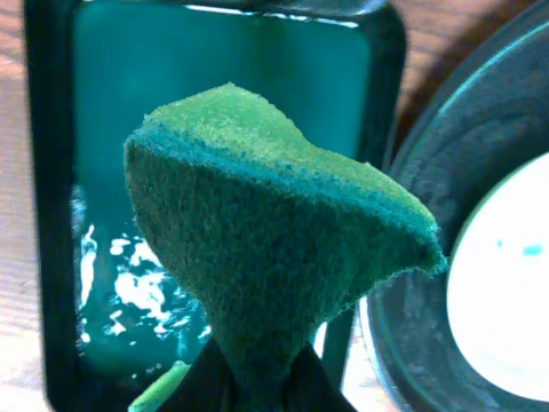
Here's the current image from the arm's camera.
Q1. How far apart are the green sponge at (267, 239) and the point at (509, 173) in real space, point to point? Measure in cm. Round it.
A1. 23

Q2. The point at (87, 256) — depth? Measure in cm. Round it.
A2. 24

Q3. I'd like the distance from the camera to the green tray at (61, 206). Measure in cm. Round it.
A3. 22

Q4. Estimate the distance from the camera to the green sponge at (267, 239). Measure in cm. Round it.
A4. 7

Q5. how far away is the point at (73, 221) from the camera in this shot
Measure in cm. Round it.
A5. 23

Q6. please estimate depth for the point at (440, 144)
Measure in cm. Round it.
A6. 23

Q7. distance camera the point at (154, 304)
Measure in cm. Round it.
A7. 26

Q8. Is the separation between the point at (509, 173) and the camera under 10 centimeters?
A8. No

